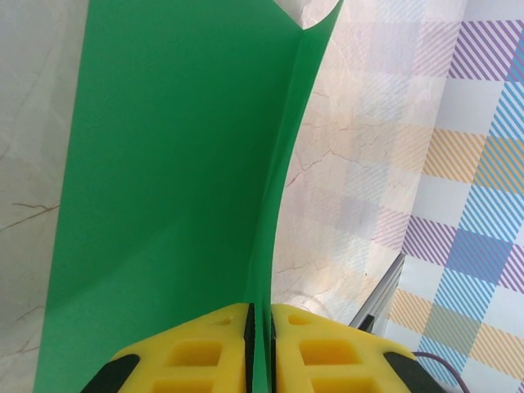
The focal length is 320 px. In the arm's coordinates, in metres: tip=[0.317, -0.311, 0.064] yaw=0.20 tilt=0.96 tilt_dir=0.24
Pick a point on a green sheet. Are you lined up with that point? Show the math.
Green sheet: pixel (193, 92)
Where the gripper would land if it went straight down: (157, 265)
Error right in the image ~ 0.023 m
Error up in the image ~ 0.059 m
Image right, in the arm's axes = (cos(yaw), sin(yaw)) = (cos(0.20), sin(0.20)) = (0.980, 0.199)
Image up, in the arm's axes = (-sin(yaw), cos(yaw)) = (-0.199, 0.980)
Move = error right * image right + error up * image up = 0.023 * (0.980, 0.199) + 0.059 * (-0.199, 0.980) = (0.011, 0.062) m
Goal = tip + move = (0.317, -0.311) + (0.011, 0.062) = (0.328, -0.249) m
Length of the move = sqrt(0.011**2 + 0.062**2) = 0.063 m
Lined up (within 0.02 m)? 0.063 >= 0.02, so no
